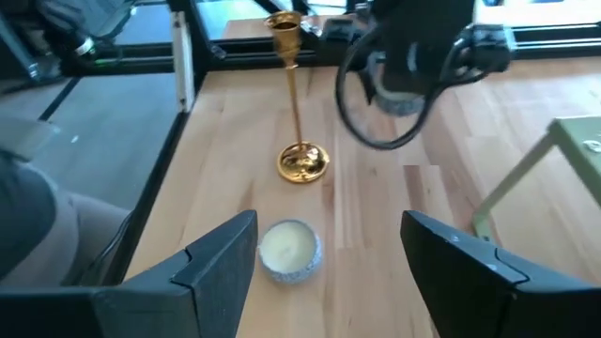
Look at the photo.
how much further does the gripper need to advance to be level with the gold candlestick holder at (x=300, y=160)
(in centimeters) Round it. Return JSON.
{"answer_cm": 27}
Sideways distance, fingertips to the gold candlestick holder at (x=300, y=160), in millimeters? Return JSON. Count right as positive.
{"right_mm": -19}
